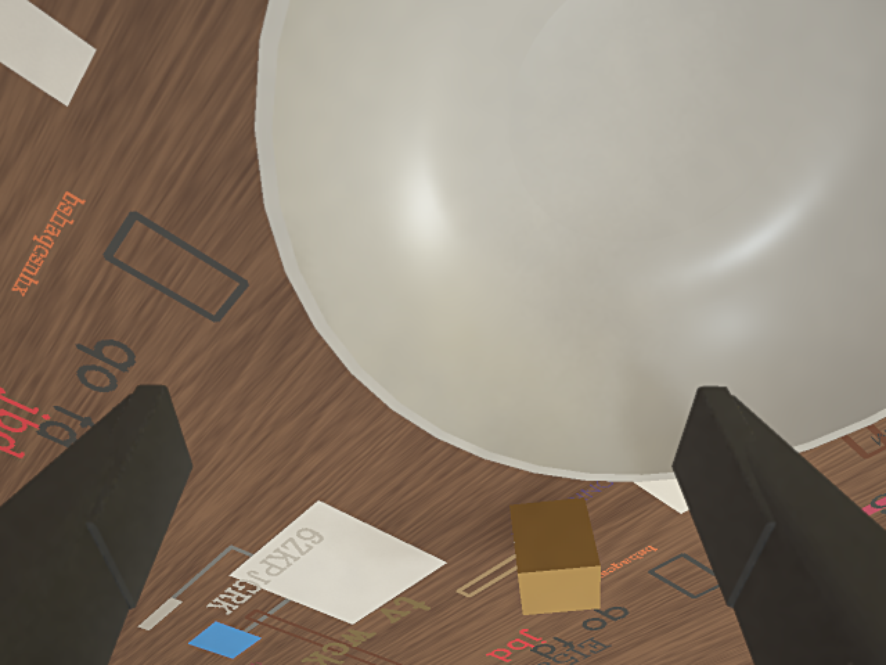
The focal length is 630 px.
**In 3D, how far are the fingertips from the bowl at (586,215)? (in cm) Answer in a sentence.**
The bowl lies roughly 8.5 cm from the fingertips.

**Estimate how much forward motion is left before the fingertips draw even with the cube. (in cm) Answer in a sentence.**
Along where the gripper points, the separation between its tips and the cube is 5.7 cm.

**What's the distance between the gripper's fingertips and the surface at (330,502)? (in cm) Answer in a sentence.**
The surface at (330,502) lies roughly 15.2 cm from the fingertips.

